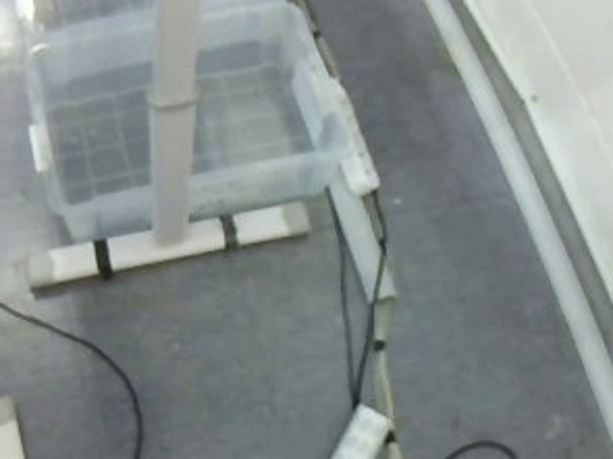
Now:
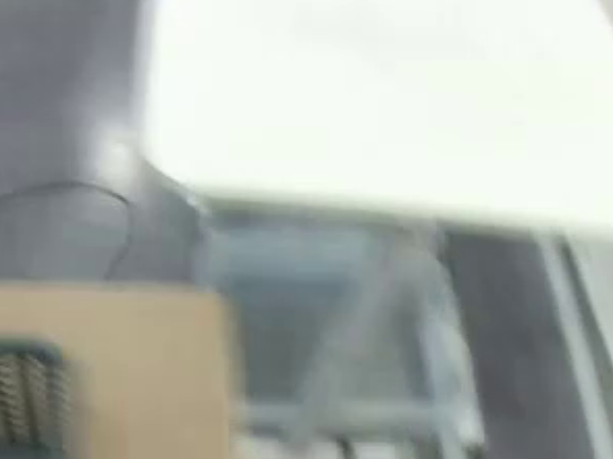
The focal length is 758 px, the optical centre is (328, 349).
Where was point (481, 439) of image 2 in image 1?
[374, 183]
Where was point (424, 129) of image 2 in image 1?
out of view
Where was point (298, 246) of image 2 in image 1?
[130, 21]
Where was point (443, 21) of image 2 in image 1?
out of view
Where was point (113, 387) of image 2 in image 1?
out of view
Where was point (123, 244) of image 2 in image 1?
out of view
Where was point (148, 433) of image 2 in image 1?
out of view
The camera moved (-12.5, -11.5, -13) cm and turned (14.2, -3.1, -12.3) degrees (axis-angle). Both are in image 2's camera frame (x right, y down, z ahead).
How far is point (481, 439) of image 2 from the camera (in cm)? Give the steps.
In image 1: (374, 183)
Lens distortion: small
Without the rotation = (374, 183) rotated by (-14.2, 3.1, 12.3) degrees = (428, 389)
Parallax in x = 428 − 481 = -53 px
Pixels from centre = 428 − 328 = 100 px
Depth = (focal length × move right − pixels from centre × move ahead) ÷ parallax = (758 × (-12.5) − 100 × (-13)) ÷ (-53) = (-9475 − (-1300)) ÷ (-53) = -8175 ÷ (-53) = 154.2 cm
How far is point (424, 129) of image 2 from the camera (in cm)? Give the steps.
In image 1: out of view, so can't triangulate
Depth by eye ≈ 71.0 cm
